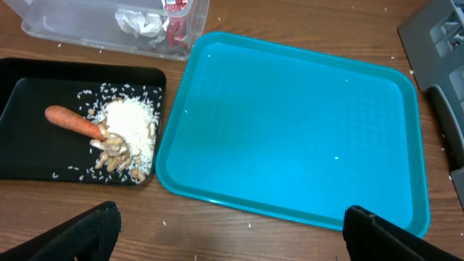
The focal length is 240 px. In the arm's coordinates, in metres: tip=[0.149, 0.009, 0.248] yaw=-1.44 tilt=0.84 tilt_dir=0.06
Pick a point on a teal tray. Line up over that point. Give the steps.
Teal tray: at (292, 141)
Spot straight below the gripper: (216, 222)
Error right in the image ≈ 0.119 m
Error up in the image ≈ 0.124 m
Image right, in the arm's axes = (cos(yaw), sin(yaw)) = (cos(-1.44), sin(-1.44)) = (0.130, -0.991)
Image up, in the arm's axes = (-sin(yaw), cos(yaw)) = (0.991, 0.130)
Move = error right · image right + error up · image up = 0.119 · (0.130, -0.991) + 0.124 · (0.991, 0.130) = (0.138, -0.102) m
Goal = tip + move = (0.149, 0.009) + (0.138, -0.102) = (0.287, -0.093) m
Length of the move = √(0.138² + (-0.102)²) = 0.172 m
Lined up before moving (within 0.02 m)? 0.172 ≥ 0.02, so no
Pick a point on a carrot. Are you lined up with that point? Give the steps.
Carrot: at (60, 115)
Spot straight below the gripper: (216, 222)
Error right in the image ≈ -0.234 m
Error up in the image ≈ 0.143 m
Image right, in the arm's axes = (cos(yaw), sin(yaw)) = (cos(-1.44), sin(-1.44)) = (0.130, -0.991)
Image up, in the arm's axes = (-sin(yaw), cos(yaw)) = (0.991, 0.130)
Move = error right · image right + error up · image up = -0.234 · (0.130, -0.991) + 0.143 · (0.991, 0.130) = (0.111, 0.250) m
Goal = tip + move = (0.149, 0.009) + (0.111, 0.250) = (0.260, 0.259) m
Length of the move = √(0.111² + 0.250²) = 0.274 m
Lined up (within 0.02 m)? 0.274 ≥ 0.02, so no
